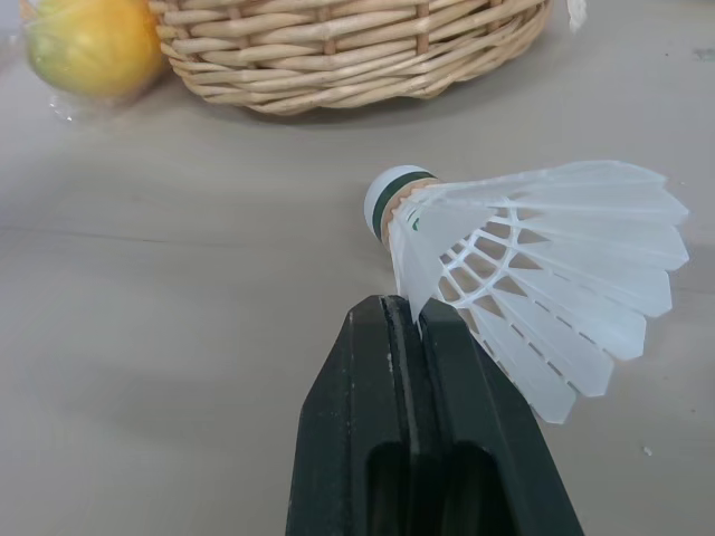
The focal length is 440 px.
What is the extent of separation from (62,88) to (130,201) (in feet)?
0.305

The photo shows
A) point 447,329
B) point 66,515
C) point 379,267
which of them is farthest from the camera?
point 379,267

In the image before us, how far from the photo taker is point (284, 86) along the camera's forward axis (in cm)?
18.6

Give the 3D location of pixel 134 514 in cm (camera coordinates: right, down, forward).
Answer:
(-5.1, 5.6, 10.0)

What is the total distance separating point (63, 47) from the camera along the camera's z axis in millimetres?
217

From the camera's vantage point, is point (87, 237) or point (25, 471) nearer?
point (25, 471)

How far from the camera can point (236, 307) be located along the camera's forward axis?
140mm

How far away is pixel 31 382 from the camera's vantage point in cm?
13.3

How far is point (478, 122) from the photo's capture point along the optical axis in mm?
188

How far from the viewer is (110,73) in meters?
0.223

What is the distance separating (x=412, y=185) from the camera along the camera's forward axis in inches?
5.35

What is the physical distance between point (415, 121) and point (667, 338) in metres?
0.132

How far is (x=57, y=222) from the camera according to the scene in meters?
0.193

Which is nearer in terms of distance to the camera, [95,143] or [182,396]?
[182,396]

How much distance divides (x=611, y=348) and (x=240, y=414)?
9.7 cm

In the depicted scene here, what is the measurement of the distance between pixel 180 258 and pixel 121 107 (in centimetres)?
15.9

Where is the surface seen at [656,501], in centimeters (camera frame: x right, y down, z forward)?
(5.9, 4.6, 8.6)

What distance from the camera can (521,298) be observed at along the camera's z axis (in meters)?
0.129

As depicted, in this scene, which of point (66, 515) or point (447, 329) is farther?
point (66, 515)

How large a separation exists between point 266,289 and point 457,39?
4.99 inches

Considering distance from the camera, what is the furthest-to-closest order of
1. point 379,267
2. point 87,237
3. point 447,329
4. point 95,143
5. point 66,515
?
point 95,143 → point 87,237 → point 379,267 → point 66,515 → point 447,329

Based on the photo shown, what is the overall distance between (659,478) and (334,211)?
0.122 m

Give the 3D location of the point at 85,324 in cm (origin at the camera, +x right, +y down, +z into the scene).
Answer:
(-9.2, 1.8, 14.7)
